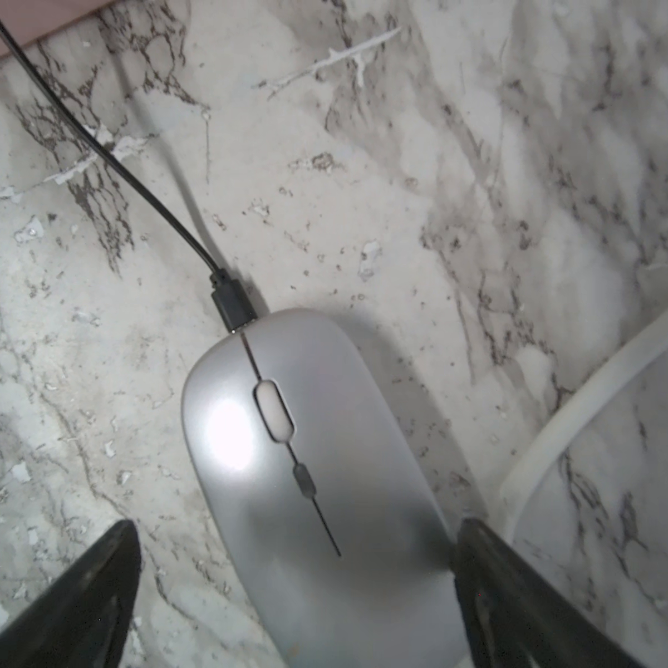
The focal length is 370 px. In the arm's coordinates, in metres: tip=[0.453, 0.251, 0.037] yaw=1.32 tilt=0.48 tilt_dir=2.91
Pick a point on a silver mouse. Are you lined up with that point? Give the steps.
Silver mouse: at (317, 462)
Spot straight below the gripper: (289, 545)
Offset right in the picture ~ 0.007 m
Offset up in the picture ~ 0.020 m
Picture right, in the arm's axes = (cos(yaw), sin(yaw)) = (cos(1.32), sin(1.32)) = (0.248, 0.969)
Picture up, in the arm's axes = (-sin(yaw), cos(yaw)) = (-0.969, 0.248)
Move = offset right * picture right + offset up * picture up = 0.007 * (0.248, 0.969) + 0.020 * (-0.969, 0.248) = (-0.018, 0.012) m
Target = tip + move = (0.453, 0.251) + (-0.018, 0.012) = (0.435, 0.263) m
Length of the move = sqrt((-0.018)**2 + 0.012**2) = 0.022 m
Lined up (within 0.02 m)? 0.022 >= 0.02, so no
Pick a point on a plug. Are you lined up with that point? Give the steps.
Plug: at (235, 304)
Spot straight below the gripper: (289, 545)
Offset right in the picture ~ -0.017 m
Offset up in the picture ~ 0.060 m
Picture right, in the arm's axes = (cos(yaw), sin(yaw)) = (cos(1.32), sin(1.32)) = (0.248, 0.969)
Picture up, in the arm's axes = (-sin(yaw), cos(yaw)) = (-0.969, 0.248)
Move = offset right * picture right + offset up * picture up = -0.017 * (0.248, 0.969) + 0.060 * (-0.969, 0.248) = (-0.062, -0.002) m
Target = tip + move = (0.453, 0.251) + (-0.062, -0.002) = (0.391, 0.249) m
Length of the move = sqrt((-0.062)**2 + (-0.002)**2) = 0.062 m
Lined up (within 0.02 m)? 0.062 >= 0.02, so no
